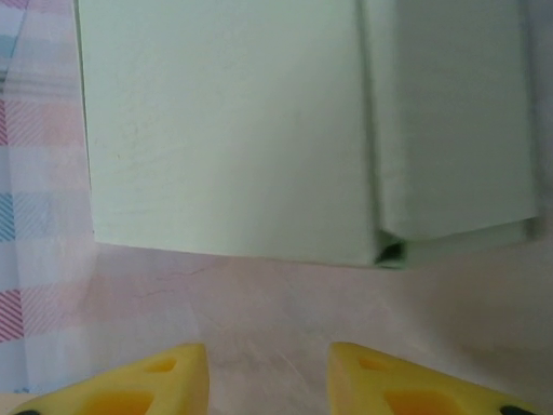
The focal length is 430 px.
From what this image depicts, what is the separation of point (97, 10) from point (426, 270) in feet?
0.45

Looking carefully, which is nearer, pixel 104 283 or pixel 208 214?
pixel 208 214

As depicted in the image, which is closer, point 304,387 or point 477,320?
point 477,320

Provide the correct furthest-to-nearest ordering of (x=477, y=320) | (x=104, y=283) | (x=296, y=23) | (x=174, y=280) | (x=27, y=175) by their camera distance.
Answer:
1. (x=27, y=175)
2. (x=104, y=283)
3. (x=174, y=280)
4. (x=477, y=320)
5. (x=296, y=23)

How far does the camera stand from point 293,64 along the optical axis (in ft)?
0.22

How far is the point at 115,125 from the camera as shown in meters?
0.14

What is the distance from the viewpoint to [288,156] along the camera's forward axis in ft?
0.23

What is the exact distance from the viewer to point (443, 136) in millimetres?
61

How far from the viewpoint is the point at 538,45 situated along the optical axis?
0.08 meters

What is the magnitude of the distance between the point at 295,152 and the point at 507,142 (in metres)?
0.04

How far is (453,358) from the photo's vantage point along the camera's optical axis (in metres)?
0.10

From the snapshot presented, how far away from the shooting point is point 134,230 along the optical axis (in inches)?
5.12

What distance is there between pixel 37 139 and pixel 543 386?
52.8 cm

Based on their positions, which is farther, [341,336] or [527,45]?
[341,336]

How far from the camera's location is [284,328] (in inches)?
5.68

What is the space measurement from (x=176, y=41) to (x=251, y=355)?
0.374 feet

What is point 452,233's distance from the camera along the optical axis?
6.3 centimetres

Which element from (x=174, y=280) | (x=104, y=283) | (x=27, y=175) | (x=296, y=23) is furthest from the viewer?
(x=27, y=175)

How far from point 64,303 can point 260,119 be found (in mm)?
416

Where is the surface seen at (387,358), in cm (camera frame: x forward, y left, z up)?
(8.1, -2.1, -2.9)

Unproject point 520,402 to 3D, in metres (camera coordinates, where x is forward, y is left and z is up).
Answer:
(0.066, -0.037, -0.030)

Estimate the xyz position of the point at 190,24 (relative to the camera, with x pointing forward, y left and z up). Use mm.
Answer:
(95, 19, 41)

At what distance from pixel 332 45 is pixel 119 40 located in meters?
0.10
